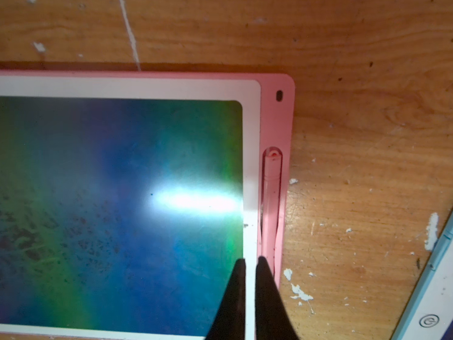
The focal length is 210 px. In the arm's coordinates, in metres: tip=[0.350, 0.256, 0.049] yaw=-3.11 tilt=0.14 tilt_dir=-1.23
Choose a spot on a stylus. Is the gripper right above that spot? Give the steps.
Stylus: at (272, 155)
Spot straight below the gripper: (256, 226)
Error right in the picture ≈ 0.008 m
Error up in the picture ≈ 0.043 m
Picture right, in the arm's axes = (cos(yaw), sin(yaw)) = (cos(-3.11), sin(-3.11)) = (-1.000, -0.032)
Picture up, in the arm's axes = (-sin(yaw), cos(yaw)) = (0.032, -1.000)
Move = error right * picture right + error up * picture up = 0.008 * (-1.000, -0.032) + 0.043 * (0.032, -1.000) = (-0.007, -0.043) m
New position = tip + move = (0.350, 0.256) + (-0.007, -0.043) = (0.343, 0.213) m
Length of the move = sqrt((-0.007)^2 + (-0.043)^2) = 0.044 m
Lined up (within 0.02 m)? 0.044 >= 0.02, so no
